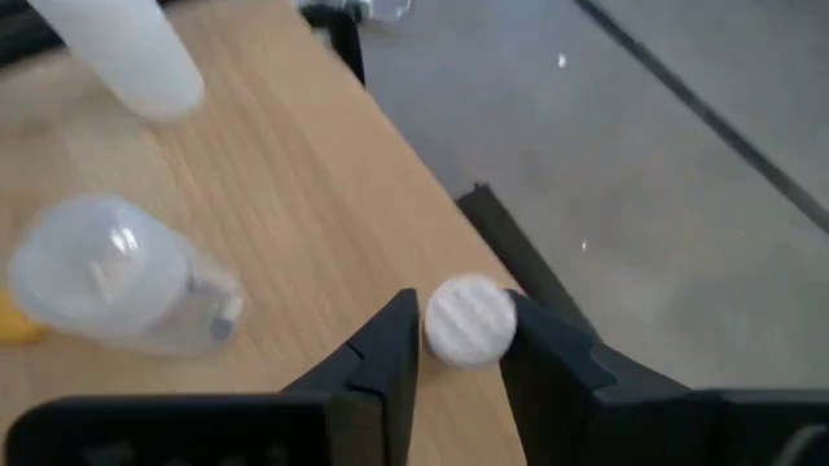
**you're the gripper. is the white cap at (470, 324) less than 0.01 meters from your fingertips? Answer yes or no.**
no

